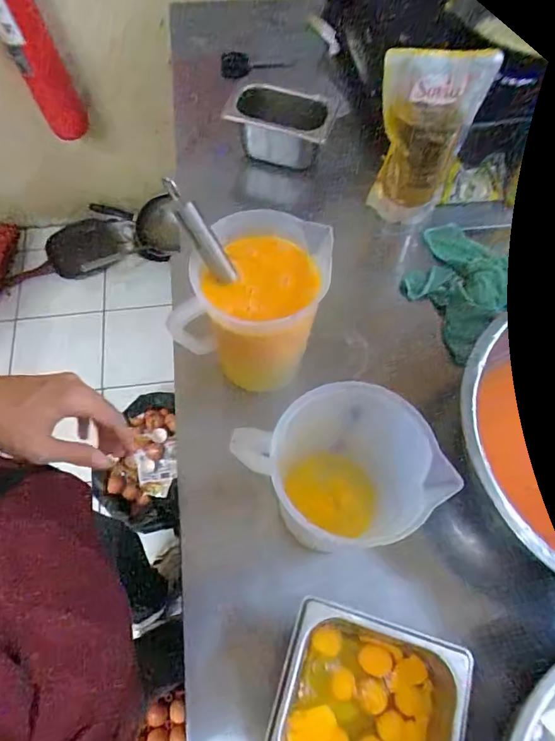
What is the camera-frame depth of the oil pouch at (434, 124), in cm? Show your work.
Edges: (436, 48), (414, 224)
Real size across the line of sight ~ 25.3 cm
Apparent size = sqrt((436 - 414)**2 + (224 - 48)**2) = 177 px
Focal length ~ 480 px
Depth = focal length * real size / apparent size = 480 * 25.3 / 177 = 68.6 cm
